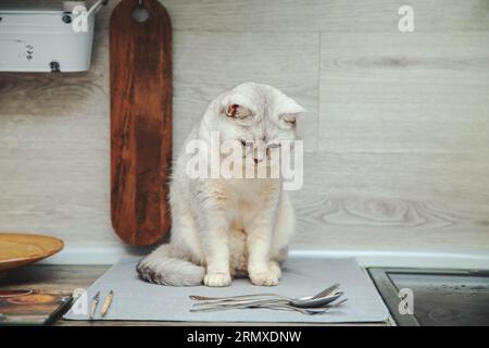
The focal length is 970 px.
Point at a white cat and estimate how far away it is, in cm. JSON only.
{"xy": [230, 204], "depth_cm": 135.1}
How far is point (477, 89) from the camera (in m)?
1.492
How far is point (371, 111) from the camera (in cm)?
150.1
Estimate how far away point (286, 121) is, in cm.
128.8
